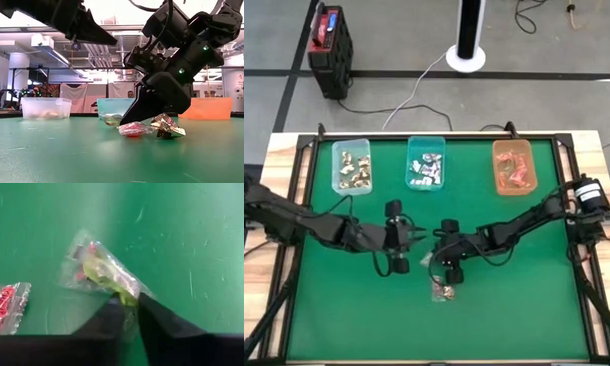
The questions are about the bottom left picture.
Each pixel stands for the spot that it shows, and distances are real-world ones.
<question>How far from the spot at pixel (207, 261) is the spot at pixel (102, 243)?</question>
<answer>~8.1 cm</answer>
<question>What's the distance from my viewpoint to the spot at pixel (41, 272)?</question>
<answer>~10.2 cm</answer>
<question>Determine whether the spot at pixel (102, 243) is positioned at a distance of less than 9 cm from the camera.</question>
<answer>No</answer>
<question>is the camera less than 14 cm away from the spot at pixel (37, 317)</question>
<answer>Yes</answer>
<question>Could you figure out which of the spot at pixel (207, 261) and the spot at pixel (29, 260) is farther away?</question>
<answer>The spot at pixel (207, 261)</answer>
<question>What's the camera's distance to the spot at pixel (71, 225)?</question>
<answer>~12.1 cm</answer>
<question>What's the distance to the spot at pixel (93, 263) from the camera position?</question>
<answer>~10.4 cm</answer>
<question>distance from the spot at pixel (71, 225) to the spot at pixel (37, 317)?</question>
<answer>~6.9 cm</answer>
